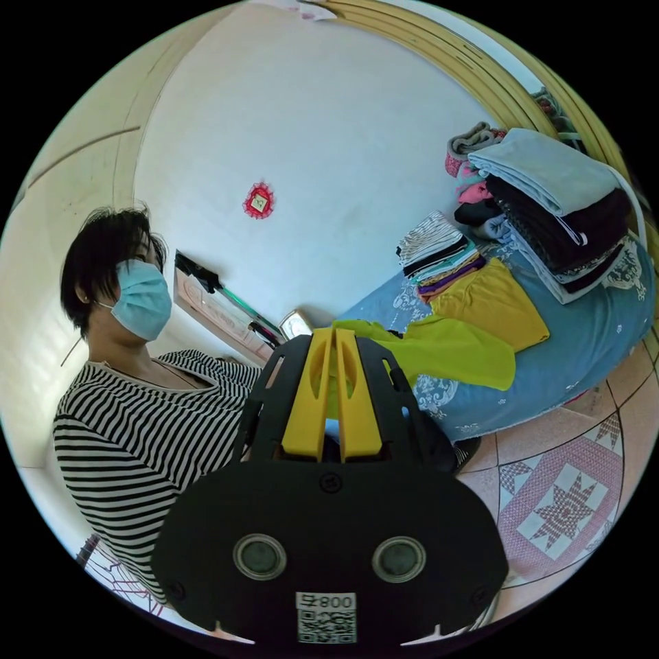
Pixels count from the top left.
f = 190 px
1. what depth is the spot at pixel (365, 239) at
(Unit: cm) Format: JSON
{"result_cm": 181.4}
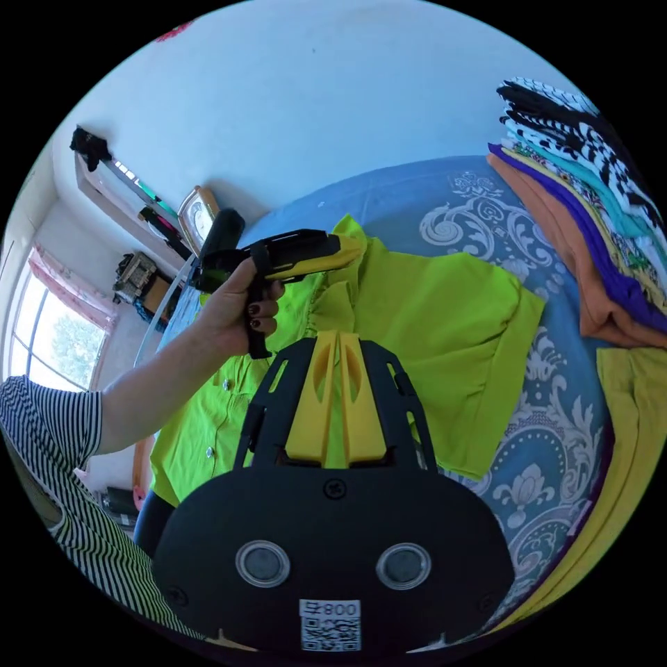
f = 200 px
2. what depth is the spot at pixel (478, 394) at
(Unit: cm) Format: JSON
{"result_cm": 21.1}
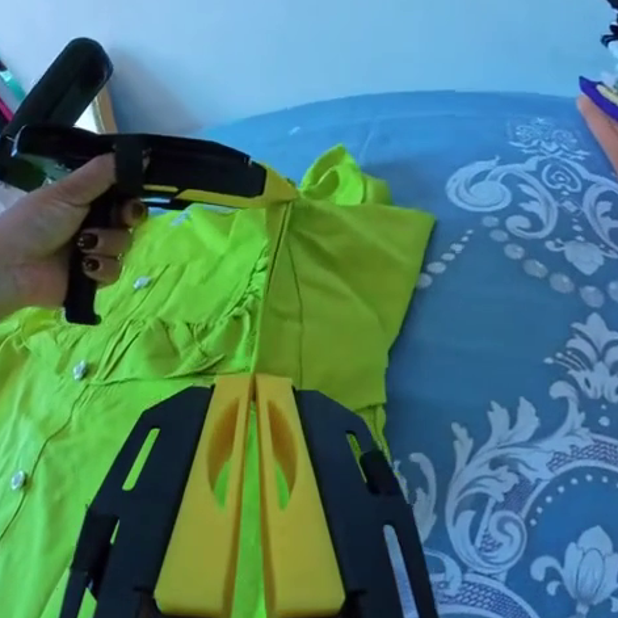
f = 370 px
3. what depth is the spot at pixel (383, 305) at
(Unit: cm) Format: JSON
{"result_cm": 39.6}
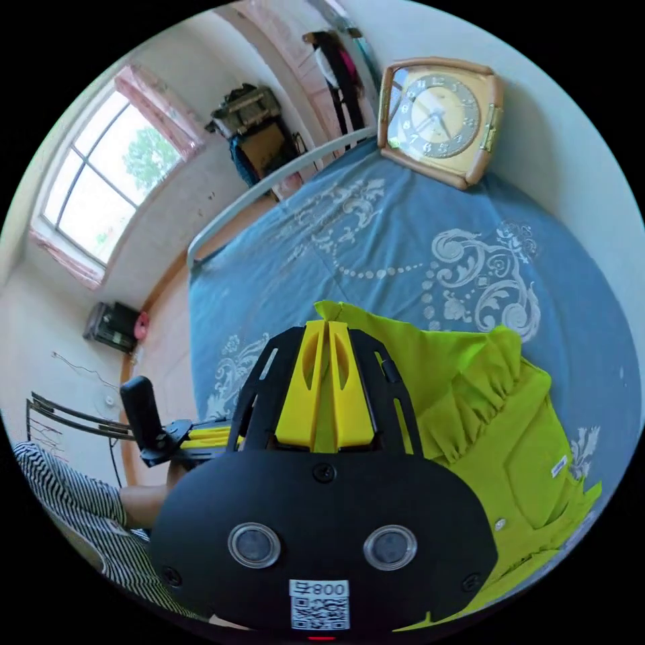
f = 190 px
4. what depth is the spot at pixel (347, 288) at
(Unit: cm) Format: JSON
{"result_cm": 44.1}
